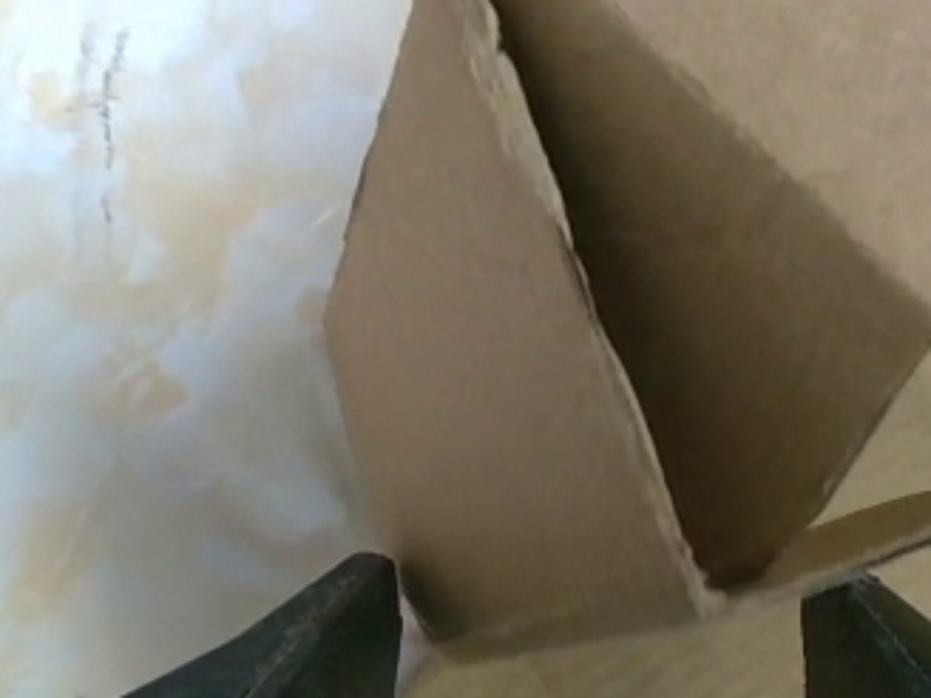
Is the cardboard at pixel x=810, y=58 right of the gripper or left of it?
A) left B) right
B
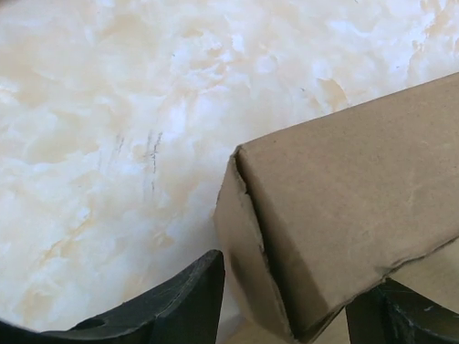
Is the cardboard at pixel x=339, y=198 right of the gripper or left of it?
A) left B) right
B
